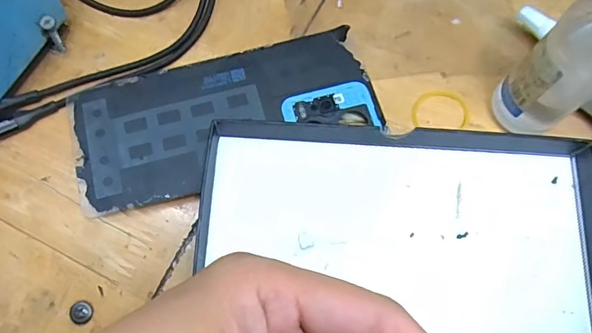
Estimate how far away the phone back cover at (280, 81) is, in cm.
23.7
